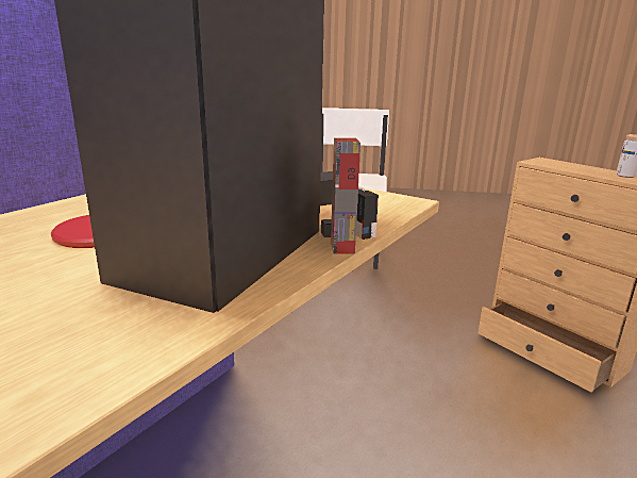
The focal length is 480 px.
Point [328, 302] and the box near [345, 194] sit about 1.602 metres from each other.
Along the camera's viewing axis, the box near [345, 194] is 0.838 metres out.
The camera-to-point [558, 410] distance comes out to 1.704 metres.
